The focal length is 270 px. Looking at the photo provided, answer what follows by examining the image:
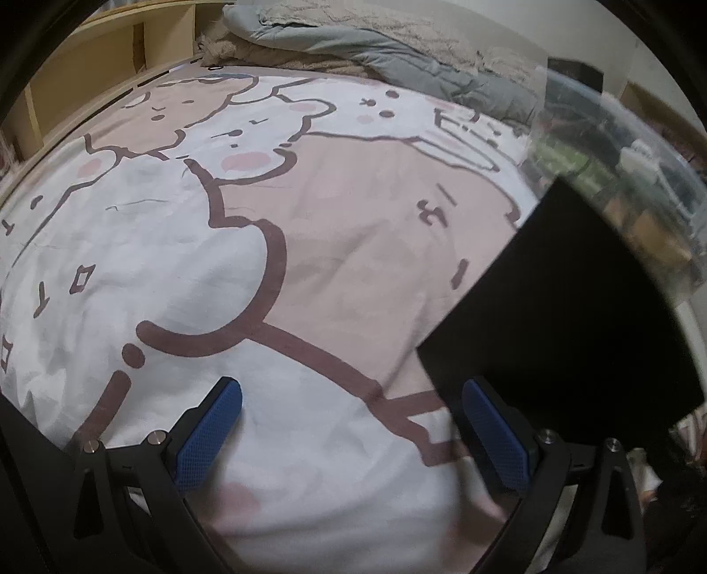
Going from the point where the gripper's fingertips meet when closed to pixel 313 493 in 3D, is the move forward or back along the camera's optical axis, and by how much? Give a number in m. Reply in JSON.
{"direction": "back", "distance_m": 0.039}

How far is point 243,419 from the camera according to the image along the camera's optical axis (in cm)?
10.6

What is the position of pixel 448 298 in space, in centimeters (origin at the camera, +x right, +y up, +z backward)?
(6.1, 0.3, -16.2)

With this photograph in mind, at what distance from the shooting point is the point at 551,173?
0.898 feet

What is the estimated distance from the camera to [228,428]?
94 mm

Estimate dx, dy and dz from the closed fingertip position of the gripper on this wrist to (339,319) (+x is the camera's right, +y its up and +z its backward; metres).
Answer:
(-0.006, 0.026, -0.011)

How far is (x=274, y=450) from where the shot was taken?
0.10m

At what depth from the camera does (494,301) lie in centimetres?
9.5

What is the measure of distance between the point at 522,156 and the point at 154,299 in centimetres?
55.4

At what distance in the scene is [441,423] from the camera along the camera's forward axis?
0.388 ft

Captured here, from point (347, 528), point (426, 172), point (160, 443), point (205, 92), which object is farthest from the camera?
point (205, 92)

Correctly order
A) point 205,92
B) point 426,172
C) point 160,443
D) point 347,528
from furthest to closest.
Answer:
point 205,92
point 426,172
point 347,528
point 160,443

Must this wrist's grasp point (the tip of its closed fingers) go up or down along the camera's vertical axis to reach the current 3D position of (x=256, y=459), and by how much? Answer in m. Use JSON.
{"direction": "down", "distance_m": 0.032}

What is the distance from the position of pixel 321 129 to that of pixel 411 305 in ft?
0.86

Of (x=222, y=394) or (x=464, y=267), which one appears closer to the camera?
(x=222, y=394)

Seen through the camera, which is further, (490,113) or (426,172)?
(490,113)

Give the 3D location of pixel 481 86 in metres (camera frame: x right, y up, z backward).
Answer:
(0.372, 0.613, -0.519)

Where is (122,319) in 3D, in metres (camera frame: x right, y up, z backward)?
(-0.133, -0.010, -0.116)

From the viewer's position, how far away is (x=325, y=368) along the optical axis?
0.13m

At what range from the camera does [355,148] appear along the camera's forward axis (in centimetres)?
26.1

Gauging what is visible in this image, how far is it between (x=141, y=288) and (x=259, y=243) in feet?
0.27

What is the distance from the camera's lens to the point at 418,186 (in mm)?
234

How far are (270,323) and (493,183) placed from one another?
1.022ft

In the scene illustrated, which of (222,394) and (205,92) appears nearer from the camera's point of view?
(222,394)

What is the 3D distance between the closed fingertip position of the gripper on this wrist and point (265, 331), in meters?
0.05

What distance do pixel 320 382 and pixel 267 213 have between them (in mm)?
127

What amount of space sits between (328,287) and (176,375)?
0.313 ft
